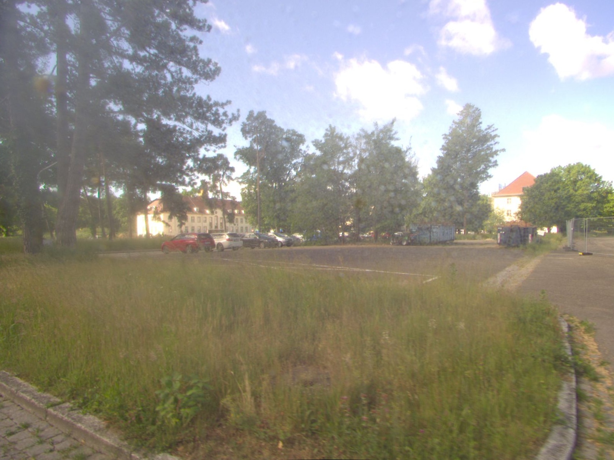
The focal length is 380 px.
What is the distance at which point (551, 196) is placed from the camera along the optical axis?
64493mm

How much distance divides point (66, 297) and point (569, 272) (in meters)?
14.2

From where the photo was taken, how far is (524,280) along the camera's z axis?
11.2 meters

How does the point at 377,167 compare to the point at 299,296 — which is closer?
the point at 299,296

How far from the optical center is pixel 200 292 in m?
6.28

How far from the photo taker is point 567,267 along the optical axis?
549 inches

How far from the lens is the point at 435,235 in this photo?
31221 mm

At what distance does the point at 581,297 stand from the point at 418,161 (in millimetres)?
25345

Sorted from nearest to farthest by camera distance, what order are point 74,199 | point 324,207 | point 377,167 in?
point 74,199 → point 377,167 → point 324,207

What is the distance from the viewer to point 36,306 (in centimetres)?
596

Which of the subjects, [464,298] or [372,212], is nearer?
[464,298]

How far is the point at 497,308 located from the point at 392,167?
2872 centimetres

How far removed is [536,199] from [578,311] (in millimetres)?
69916

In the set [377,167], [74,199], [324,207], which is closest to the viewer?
[74,199]

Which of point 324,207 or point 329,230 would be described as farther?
point 329,230

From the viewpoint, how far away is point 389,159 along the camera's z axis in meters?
34.8

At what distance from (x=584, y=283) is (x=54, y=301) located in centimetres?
1212

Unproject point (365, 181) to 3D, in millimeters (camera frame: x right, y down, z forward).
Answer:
(4774, -3807, 30309)

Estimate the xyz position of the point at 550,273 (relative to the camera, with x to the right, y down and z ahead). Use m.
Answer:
(8.38, 1.43, 12.47)

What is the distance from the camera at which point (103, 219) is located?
7015 centimetres

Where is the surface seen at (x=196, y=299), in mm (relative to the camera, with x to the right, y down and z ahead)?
(-1664, 1020, 5814)

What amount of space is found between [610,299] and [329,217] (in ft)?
91.5

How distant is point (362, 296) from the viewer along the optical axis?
5.77m
